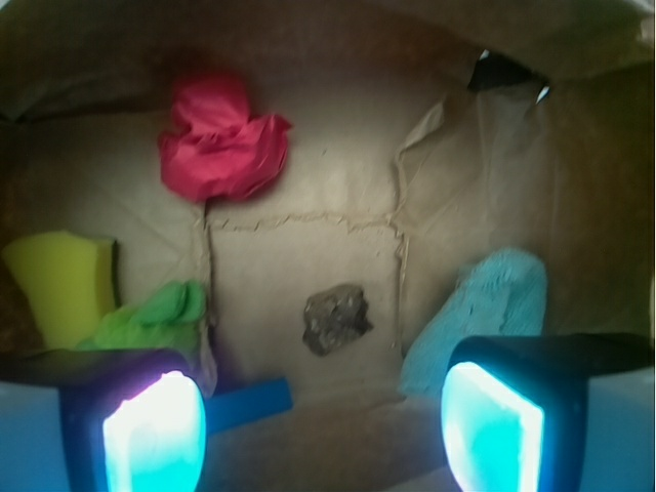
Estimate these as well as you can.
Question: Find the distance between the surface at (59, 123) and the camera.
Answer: It's roughly 6.7 inches from the lens.

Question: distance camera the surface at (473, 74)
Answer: It's roughly 6.8 inches from the lens.

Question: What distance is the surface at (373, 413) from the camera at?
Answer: The camera is 7.0 inches from the surface at (373, 413).

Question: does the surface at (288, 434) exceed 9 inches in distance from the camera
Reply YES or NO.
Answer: NO

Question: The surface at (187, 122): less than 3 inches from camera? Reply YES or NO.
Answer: NO

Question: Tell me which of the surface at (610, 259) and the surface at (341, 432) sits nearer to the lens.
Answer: Looks like the surface at (610, 259).

